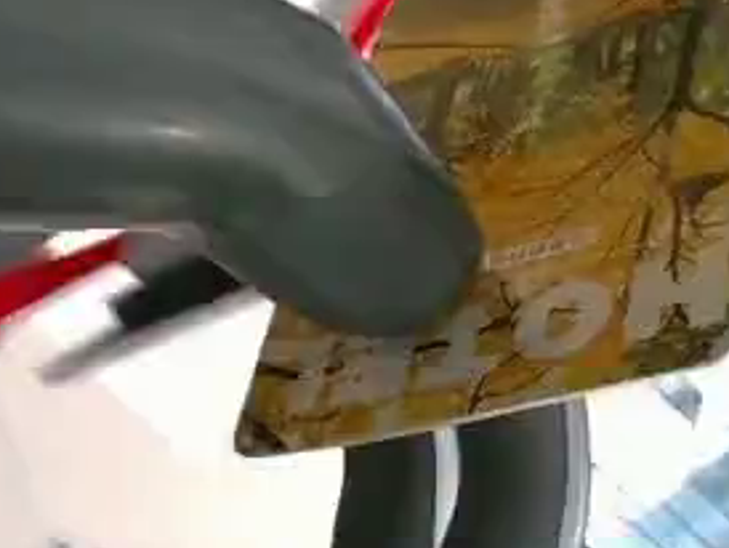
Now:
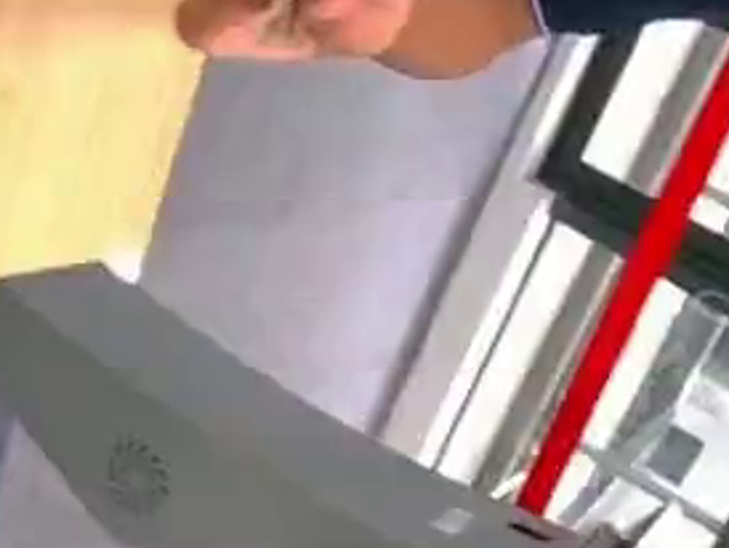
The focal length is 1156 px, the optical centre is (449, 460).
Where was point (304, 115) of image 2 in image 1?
out of view
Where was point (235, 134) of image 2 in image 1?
out of view
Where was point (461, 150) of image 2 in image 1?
out of view
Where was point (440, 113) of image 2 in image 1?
out of view
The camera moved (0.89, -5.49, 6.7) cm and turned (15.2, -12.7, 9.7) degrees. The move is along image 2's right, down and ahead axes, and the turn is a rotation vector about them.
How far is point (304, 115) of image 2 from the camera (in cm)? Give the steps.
Same point in image 1: out of view, so can't triangulate
Depth by eye ≈ 224.4 cm
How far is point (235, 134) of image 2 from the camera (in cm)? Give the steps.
Same point in image 1: out of view, so can't triangulate
Depth by eye ≈ 206.5 cm
